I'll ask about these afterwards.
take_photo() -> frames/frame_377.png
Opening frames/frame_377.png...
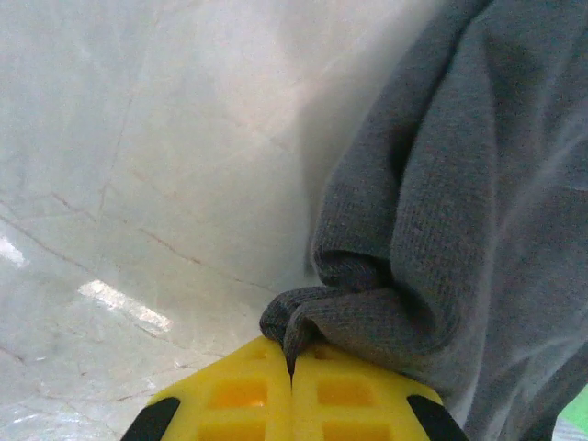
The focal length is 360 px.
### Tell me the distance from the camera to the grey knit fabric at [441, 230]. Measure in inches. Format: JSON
{"result_in": 3.1}

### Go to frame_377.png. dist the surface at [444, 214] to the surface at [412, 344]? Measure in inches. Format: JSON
{"result_in": 1.1}

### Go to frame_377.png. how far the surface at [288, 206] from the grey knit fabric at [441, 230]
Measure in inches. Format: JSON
{"result_in": 1.4}

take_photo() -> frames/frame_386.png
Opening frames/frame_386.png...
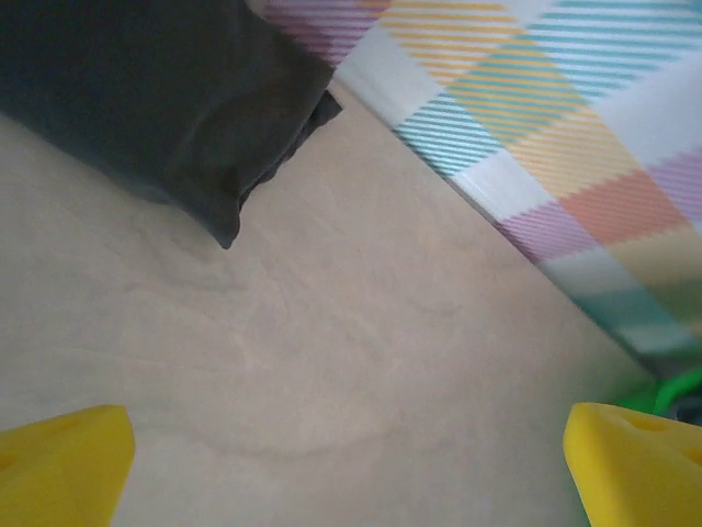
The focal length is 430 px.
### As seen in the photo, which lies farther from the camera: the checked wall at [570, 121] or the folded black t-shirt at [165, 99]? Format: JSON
{"result": "checked wall"}

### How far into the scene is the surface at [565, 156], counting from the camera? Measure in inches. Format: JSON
{"result_in": 16.1}

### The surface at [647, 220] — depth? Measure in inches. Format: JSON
{"result_in": 16.9}

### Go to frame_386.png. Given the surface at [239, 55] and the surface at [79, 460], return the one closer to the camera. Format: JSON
{"result": "surface at [79, 460]"}

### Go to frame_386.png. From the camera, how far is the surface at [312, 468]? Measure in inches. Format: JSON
{"result_in": 13.8}

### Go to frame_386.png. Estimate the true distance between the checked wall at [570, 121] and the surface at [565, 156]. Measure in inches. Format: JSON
{"result_in": 1.6}

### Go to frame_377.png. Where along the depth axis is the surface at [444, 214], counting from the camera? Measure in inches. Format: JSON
{"result_in": 3.1}

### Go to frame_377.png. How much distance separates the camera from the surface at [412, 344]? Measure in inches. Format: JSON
{"result_in": 3.0}

